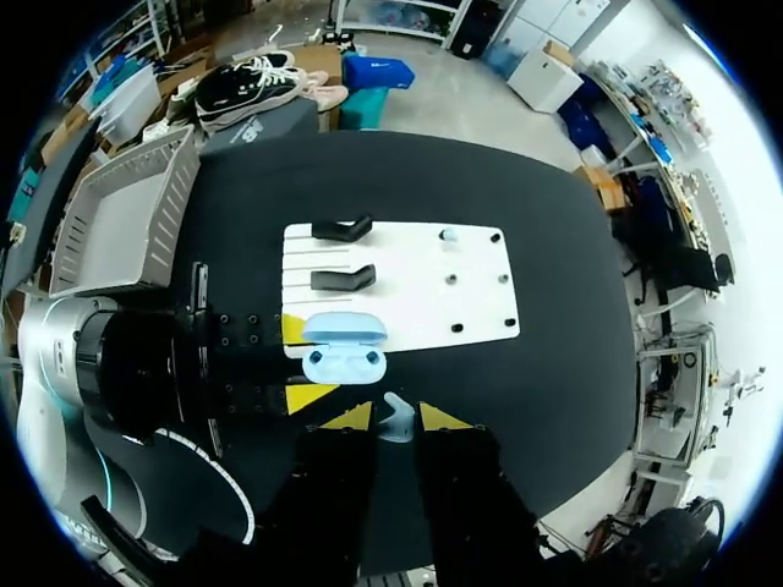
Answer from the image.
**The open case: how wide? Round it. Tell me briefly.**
It measures about 4 centimeters.

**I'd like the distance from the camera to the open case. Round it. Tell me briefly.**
15 centimeters from the camera.

